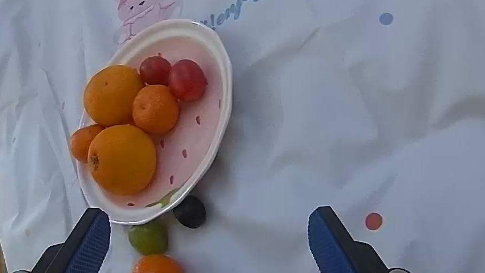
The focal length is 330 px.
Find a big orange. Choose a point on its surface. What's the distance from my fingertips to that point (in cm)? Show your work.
Where the fingertips would meet: pixel (211, 217), depth ≈ 12.9 cm
Big orange: pixel (122, 155), depth ≈ 26.4 cm
Forward = object depth - fingertip depth = 26.4 - 12.9 = 13.5 cm
Right of the fingertips ≈ -7.2 cm
Down from the fingertips ≈ -1.3 cm
Total distance = √(forward² + right² + down²) = √(13.5² + (-7.2)² + (-1.3)²) = 15.4 cm
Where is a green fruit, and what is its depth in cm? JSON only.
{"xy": [148, 237], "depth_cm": 25.2}
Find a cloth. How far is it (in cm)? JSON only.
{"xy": [434, 27], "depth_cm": 17.3}
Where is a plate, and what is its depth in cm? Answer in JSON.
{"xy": [187, 150], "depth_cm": 28.2}
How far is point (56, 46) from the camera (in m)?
0.468
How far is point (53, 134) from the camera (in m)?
0.392
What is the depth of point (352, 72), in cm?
20.4
